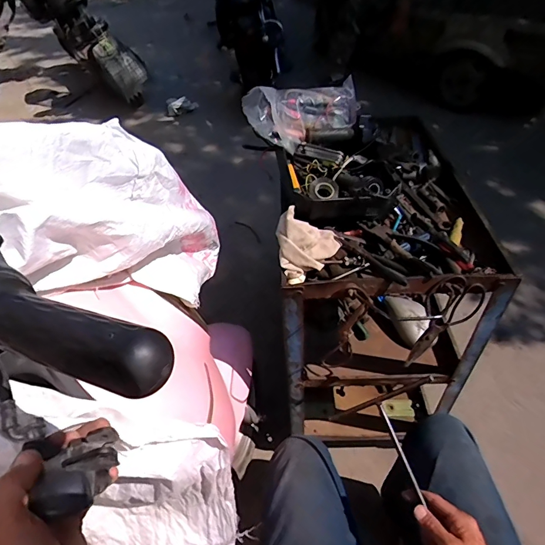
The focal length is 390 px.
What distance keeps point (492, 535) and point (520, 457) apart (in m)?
0.682

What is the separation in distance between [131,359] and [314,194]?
2.073 feet

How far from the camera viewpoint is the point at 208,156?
207.2 cm

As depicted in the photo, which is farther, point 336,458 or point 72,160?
point 336,458

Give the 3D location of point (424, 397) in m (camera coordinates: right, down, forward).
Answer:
(0.410, 0.338, 1.049)

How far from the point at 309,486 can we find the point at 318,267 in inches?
14.44

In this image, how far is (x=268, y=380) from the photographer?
1.439 meters

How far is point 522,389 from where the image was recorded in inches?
48.72

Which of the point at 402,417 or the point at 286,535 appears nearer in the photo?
the point at 286,535

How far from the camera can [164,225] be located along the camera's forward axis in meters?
0.494

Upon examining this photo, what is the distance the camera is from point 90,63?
93.07 inches

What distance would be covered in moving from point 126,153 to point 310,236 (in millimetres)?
314

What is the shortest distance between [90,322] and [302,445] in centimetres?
62.5

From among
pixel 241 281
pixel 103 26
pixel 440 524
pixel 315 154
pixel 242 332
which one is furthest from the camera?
pixel 103 26

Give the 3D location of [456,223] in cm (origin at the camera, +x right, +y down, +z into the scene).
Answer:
(35.4, -9.5, 75.0)

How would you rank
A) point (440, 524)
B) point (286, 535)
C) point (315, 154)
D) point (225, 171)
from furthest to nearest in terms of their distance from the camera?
point (225, 171) → point (315, 154) → point (286, 535) → point (440, 524)

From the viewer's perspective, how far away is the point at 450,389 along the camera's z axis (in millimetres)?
865

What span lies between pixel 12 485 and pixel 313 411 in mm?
909

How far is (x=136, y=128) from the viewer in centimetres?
245.7

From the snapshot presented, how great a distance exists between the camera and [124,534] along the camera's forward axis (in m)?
0.549

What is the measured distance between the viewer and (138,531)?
0.558 meters

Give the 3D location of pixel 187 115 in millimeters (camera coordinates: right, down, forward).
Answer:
(-527, -969, 2398)
